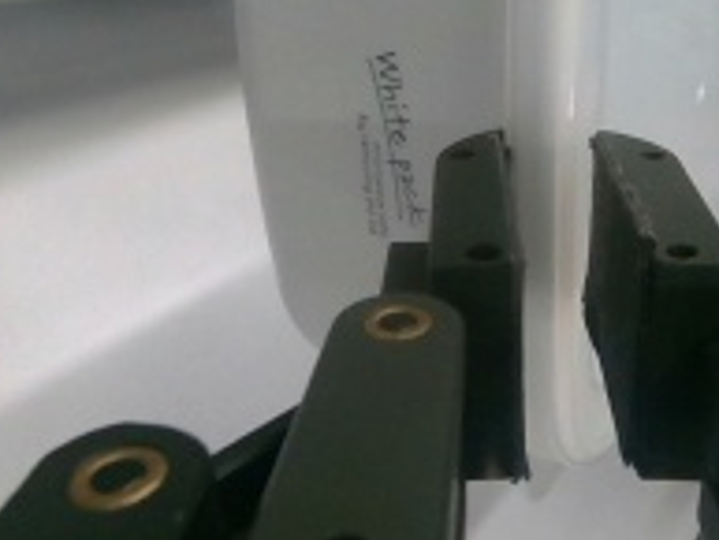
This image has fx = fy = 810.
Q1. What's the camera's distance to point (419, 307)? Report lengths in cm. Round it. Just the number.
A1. 8

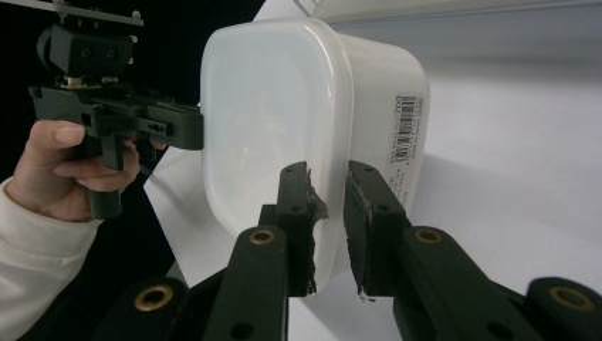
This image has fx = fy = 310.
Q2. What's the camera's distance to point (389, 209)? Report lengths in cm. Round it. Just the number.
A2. 7

